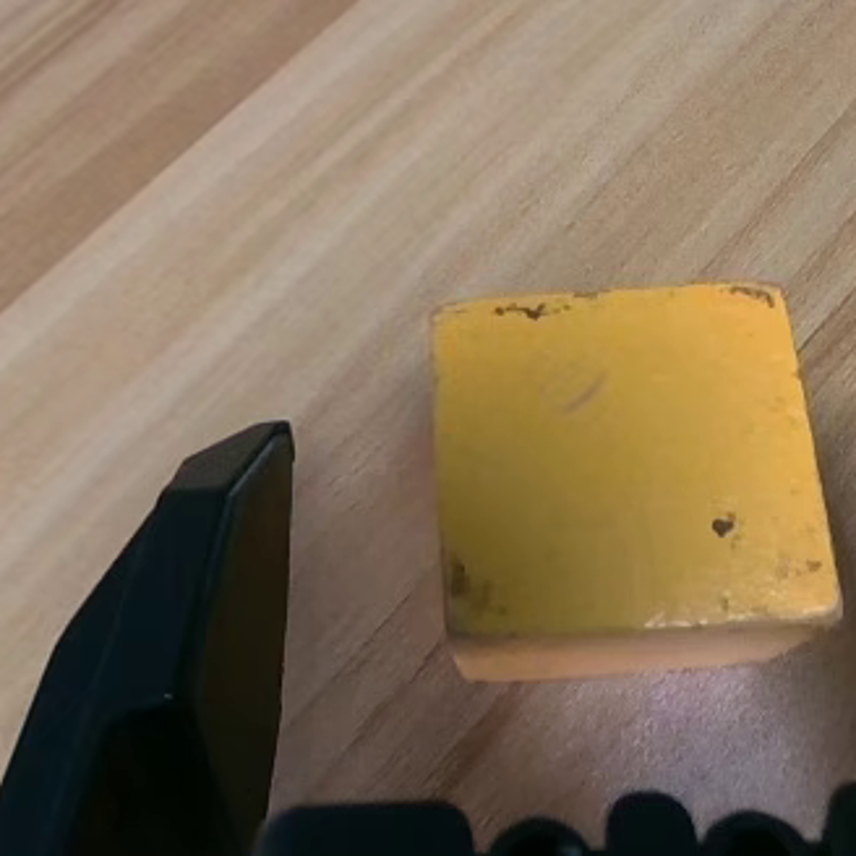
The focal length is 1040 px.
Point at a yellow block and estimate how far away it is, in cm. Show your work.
Pixel: (632, 520)
Endpoints: (440, 494), (815, 468)
Size in pixels = sqrt((815 - 440)^2 + (494 - 468)^2) = 376 px
Real size: about 3.9 cm
Distance = focal length * real size / size in pixels = 1040 * 3.9 / 376 = 10.8 cm
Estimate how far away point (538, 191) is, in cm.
16.7
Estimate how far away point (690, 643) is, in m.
0.112
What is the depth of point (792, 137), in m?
0.169
